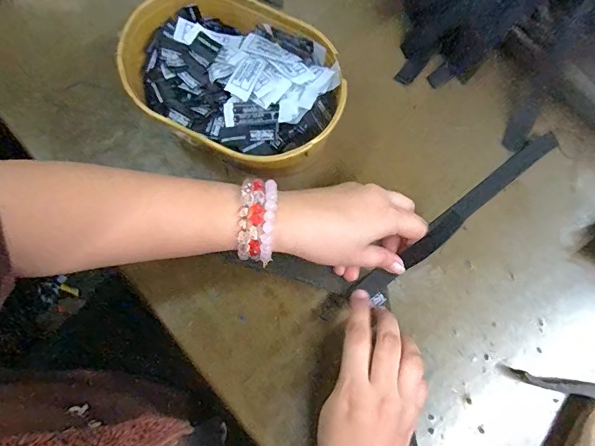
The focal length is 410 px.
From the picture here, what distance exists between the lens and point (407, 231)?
1.025 ft

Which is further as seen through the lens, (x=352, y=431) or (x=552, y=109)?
(x=552, y=109)

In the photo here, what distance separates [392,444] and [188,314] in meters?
0.193

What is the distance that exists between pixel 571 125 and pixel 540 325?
0.179 meters

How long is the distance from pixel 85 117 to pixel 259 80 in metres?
0.184

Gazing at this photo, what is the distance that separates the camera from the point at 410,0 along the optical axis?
0.384 metres

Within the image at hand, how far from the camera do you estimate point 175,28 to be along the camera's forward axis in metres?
0.366

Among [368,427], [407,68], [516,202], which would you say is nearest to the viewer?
[368,427]

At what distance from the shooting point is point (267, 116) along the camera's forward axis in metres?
0.347

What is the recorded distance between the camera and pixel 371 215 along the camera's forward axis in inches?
11.65

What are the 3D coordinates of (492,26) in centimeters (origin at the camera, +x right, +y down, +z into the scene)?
(17.4, -17.4, 36.9)

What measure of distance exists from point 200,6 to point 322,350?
0.311 m

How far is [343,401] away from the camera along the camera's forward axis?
0.284 m

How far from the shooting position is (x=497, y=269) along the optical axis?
13.56 inches

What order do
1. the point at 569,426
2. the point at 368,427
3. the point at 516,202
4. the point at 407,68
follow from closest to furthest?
1. the point at 368,427
2. the point at 569,426
3. the point at 516,202
4. the point at 407,68

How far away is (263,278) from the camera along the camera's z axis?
0.351m

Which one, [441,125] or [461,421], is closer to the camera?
[461,421]

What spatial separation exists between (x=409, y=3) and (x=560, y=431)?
388 millimetres

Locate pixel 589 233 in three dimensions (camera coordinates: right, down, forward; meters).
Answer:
(0.252, 0.010, 0.348)

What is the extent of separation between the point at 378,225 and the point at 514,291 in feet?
0.470

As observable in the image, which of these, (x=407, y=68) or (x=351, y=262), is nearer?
(x=351, y=262)

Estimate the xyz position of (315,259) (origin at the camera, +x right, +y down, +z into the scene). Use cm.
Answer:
(1.4, 2.8, 30.9)

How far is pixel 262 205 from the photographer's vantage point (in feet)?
0.924
